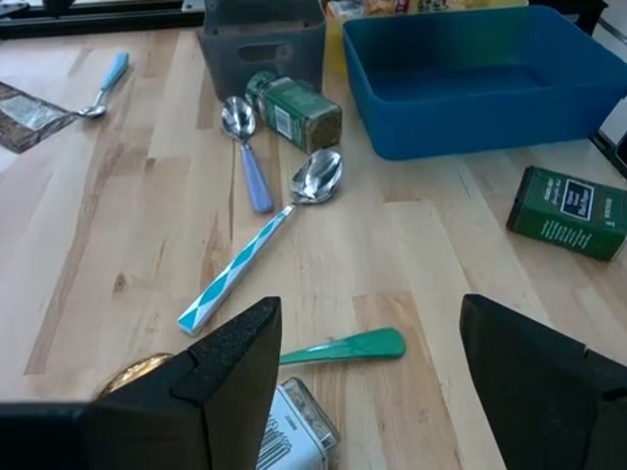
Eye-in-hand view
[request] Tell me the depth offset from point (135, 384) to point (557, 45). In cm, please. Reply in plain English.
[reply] The difference in camera distance, point (557, 45) minus point (135, 384), is 39.2 centimetres.
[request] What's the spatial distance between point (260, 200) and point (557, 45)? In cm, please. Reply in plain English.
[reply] Measured point to point, point (260, 200) and point (557, 45) are 37.6 centimetres apart.
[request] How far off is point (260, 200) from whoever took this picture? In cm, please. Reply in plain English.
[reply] Along the camera's viewing axis, point (260, 200) is 36.7 centimetres out.
